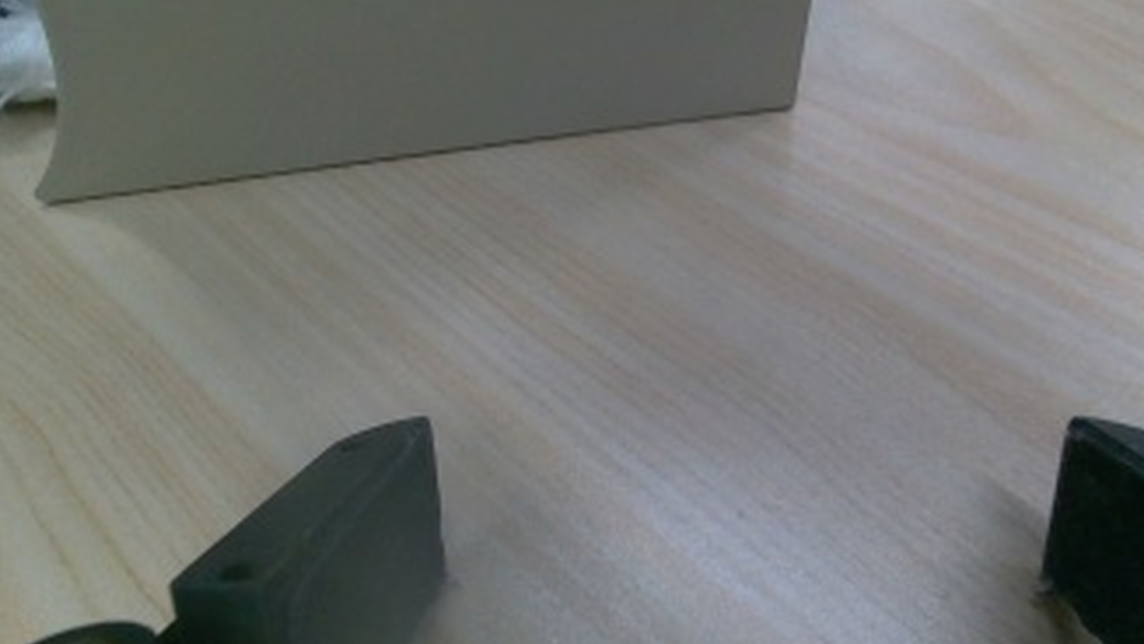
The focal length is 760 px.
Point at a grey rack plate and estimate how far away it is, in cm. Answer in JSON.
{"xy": [411, 75], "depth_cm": 13.4}
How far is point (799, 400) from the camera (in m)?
0.122
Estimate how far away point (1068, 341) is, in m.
0.128
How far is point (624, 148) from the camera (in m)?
0.150
